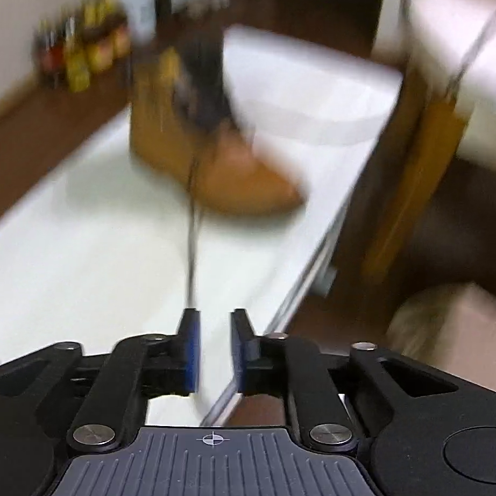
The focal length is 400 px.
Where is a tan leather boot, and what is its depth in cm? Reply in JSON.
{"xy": [185, 133], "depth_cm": 45.4}
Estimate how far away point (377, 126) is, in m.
0.572
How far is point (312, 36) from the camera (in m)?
2.185
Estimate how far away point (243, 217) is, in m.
0.463
